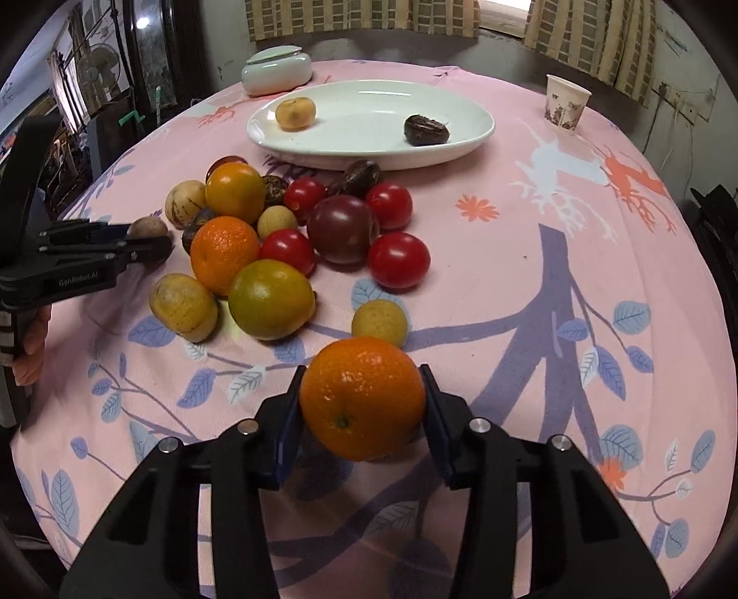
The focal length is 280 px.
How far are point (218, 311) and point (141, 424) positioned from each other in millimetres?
84

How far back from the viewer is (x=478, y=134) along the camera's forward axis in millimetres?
229

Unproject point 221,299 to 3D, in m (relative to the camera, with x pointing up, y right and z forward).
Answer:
(0.001, -0.087, 0.157)

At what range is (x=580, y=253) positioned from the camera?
16.4 cm

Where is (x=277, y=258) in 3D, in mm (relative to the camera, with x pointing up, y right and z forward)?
(23, -47, 147)

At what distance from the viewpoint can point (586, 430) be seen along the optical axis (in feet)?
0.33

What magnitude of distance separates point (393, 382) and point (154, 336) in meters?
0.15

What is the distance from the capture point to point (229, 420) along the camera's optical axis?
0.12 metres

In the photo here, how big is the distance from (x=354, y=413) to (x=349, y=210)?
3.96 inches

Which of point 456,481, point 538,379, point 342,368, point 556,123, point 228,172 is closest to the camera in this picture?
point 456,481

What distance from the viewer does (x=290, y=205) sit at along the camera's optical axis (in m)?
0.17

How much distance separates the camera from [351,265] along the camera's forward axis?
6.59 inches

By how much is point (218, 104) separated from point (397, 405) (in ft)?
1.96

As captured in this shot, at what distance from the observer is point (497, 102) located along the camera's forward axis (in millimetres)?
331

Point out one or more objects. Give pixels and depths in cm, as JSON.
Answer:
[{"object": "small yellow fruit", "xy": [379, 321], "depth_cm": 12.1}, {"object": "orange", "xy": [362, 397], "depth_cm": 8.6}]

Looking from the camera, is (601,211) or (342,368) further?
(601,211)

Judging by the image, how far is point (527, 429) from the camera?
4.27 inches

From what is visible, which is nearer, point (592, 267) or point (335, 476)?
point (335, 476)
